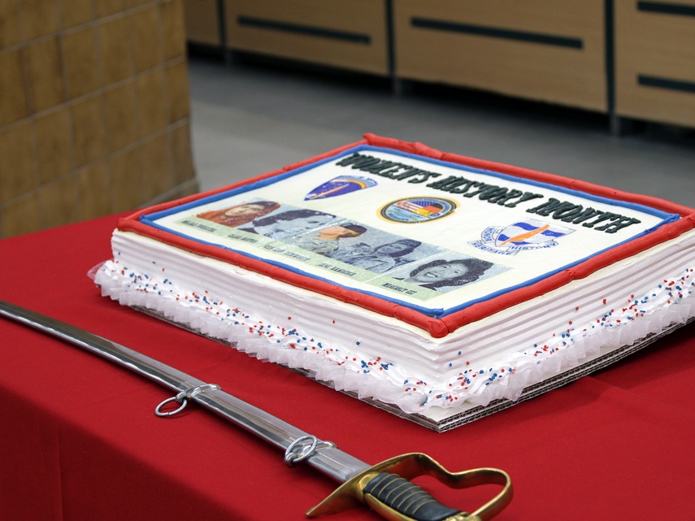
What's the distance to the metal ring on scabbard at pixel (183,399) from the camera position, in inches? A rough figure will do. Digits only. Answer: 51
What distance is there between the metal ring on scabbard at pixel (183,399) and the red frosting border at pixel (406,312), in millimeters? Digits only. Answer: 206
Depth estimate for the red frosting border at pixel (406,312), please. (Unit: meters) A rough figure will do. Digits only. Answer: 1.25
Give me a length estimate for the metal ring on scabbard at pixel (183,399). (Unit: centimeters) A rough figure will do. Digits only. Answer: 6
